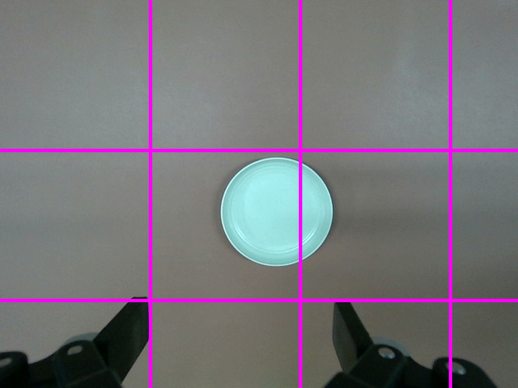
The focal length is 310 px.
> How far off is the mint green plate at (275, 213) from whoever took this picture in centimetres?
58.8
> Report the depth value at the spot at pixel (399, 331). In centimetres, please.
63.2
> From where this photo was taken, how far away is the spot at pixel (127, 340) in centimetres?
12.7
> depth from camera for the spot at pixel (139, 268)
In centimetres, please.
61.2
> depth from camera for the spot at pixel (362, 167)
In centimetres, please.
57.5
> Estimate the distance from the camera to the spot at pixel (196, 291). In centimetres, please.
61.9
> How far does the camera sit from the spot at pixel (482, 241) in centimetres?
60.0
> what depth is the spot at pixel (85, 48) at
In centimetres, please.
54.1
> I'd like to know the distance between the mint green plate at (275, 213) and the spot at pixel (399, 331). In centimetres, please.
35.5
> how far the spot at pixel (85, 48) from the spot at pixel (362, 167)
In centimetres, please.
53.3
